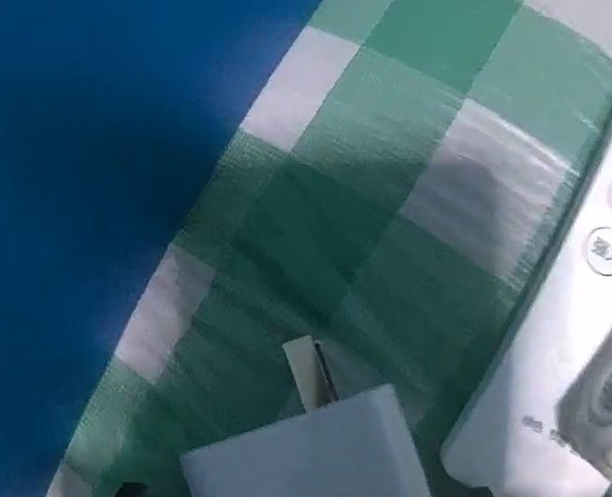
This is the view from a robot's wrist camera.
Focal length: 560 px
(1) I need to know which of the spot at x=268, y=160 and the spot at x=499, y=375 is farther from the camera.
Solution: the spot at x=268, y=160
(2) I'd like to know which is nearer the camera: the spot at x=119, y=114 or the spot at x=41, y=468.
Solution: the spot at x=119, y=114
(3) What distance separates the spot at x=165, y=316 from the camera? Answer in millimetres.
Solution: 136mm
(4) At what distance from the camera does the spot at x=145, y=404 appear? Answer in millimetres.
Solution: 133mm
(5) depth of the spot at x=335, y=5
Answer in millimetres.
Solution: 142mm
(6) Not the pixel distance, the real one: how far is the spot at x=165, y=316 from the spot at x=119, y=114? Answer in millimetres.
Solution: 58mm
